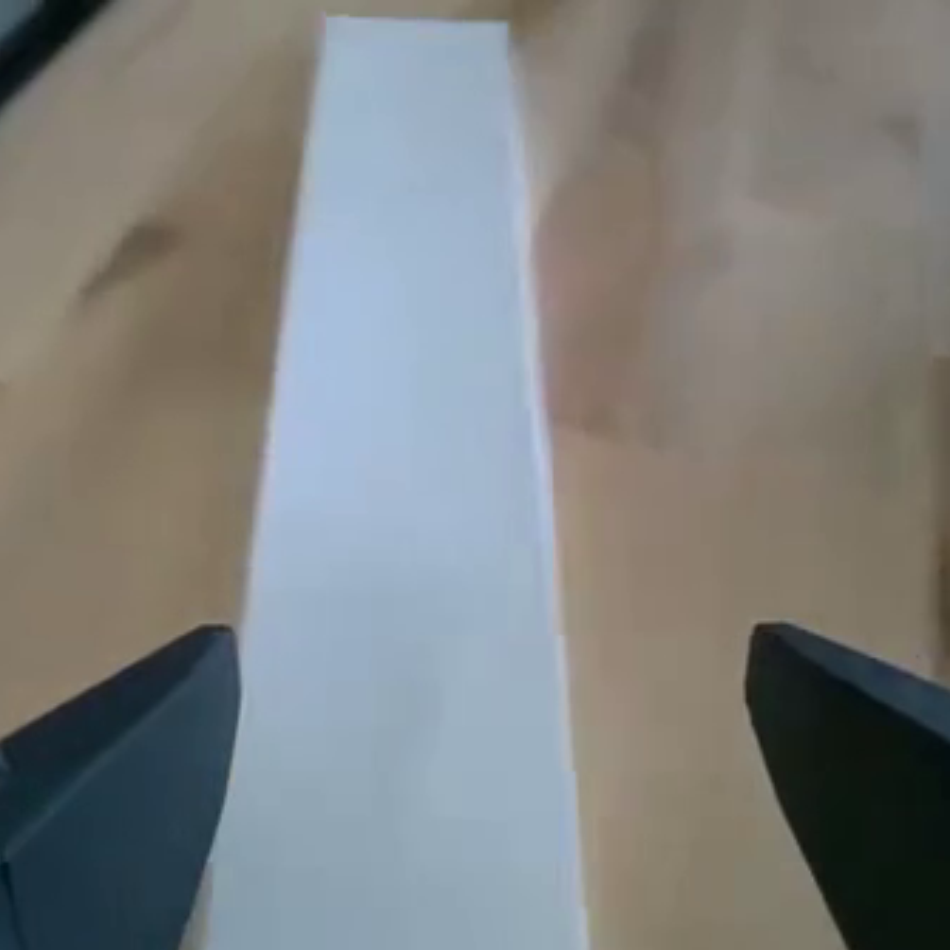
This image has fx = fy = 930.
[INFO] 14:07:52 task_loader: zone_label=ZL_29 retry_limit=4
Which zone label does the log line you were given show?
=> ZL_29
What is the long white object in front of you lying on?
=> The long white object is lying on a brown, wood-look surface.
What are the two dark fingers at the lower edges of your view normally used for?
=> They are normally used for gripping and holding objects.
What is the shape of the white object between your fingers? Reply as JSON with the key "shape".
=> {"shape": "long rectangle"}
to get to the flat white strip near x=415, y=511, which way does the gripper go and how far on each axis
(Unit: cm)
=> left by 1.1 cm / up by 0.0 cm / forward by 5.3 cm
